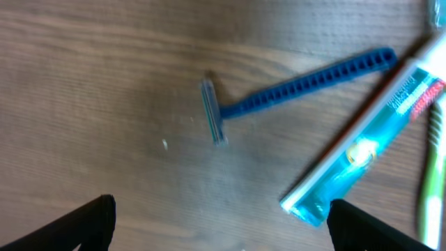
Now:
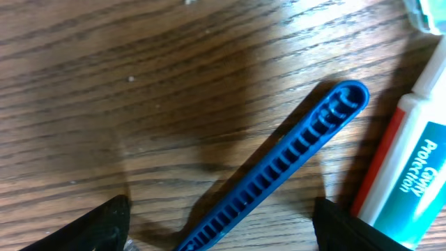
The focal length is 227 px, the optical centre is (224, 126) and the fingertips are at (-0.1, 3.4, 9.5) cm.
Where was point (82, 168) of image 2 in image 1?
[208, 39]
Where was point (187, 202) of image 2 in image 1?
[251, 86]
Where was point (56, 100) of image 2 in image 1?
out of view
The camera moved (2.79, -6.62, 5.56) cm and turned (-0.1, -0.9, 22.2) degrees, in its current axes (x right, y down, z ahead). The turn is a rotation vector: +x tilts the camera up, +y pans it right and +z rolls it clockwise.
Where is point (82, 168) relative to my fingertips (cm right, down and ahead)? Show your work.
Same point in image 1: (208, 39)
Lens distortion: small
With the camera's turn undone = (208, 39) rotated by (0.1, 0.9, -22.2) degrees = (180, 51)
Disparity in y = 51 - 168 = -117 px
Pixels from centre = 51 - 126 = -75 px
Depth = (focal length * move down - pixels from centre * move ahead) / disparity = (227 * (-6.62) - (-75) * 5.56) / (-117) = (-1502.74 - (-417)) / (-117) = -1085.74 / (-117) = 9.3 cm
Right of the camera = (x - centre x) * depth / focal length = (82 - 224) * 9.3 / 227 = -5.8 cm
Down from the camera = (y - centre y) * depth / focal length = (168 - 126) * 9.3 / 227 = 1.7 cm
From the fingertips = (right, down, depth) - fingertips = (-5.8, 1.7, 9.3) - (-0.1, 3.4, 9.5) = (-5.7, -1.7, -0.2) cm
Between the fingers? no
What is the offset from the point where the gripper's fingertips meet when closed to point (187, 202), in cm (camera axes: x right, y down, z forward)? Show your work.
Same point in image 1: (251, 86)
Lens distortion: small
With the camera's turn undone = (251, 86) rotated by (0.1, 0.9, -22.2) degrees = (237, 78)
Disparity in y = 78 - 202 = -124 px
Pixels from centre = 78 - 126 = -48 px
Depth = (focal length * move down - pixels from centre * move ahead) / disparity = (227 * (-6.62) - (-48) * 5.56) / (-124) = (-1502.74 - (-266.88)) / (-124) = -1235.86 / (-124) = 10.0 cm
Right of the camera = (x - centre x) * depth / focal length = (187 - 224) * 10.0 / 227 = -1.6 cm
Down from the camera = (y - centre y) * depth / focal length = (202 - 126) * 10.0 / 227 = 3.3 cm
From the fingertips = (right, down, depth) - fingertips = (-1.6, 3.3, 10.0) - (-0.1, 3.4, 9.5) = (-1.5, -0.1, 0.5) cm
Between the fingers? yes
